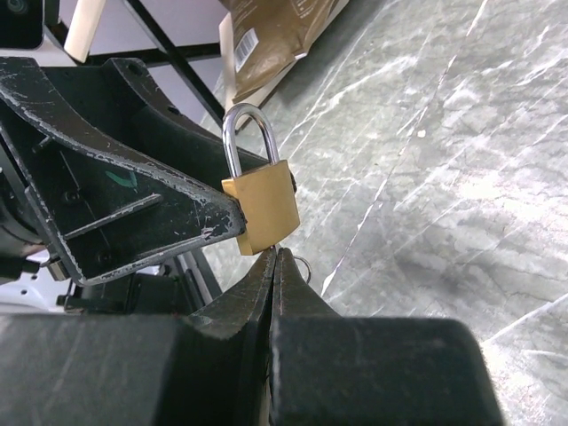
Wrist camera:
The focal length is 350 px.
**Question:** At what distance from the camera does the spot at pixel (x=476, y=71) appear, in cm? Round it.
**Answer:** 24 cm

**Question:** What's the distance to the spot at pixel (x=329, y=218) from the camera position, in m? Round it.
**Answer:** 0.31 m

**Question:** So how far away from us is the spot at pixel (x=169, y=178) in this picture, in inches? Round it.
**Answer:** 5 in

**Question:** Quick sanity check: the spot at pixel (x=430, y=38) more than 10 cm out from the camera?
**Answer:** Yes

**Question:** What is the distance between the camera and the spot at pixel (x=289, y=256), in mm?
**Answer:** 133 mm

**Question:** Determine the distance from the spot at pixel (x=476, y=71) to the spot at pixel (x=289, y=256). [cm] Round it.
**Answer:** 20 cm

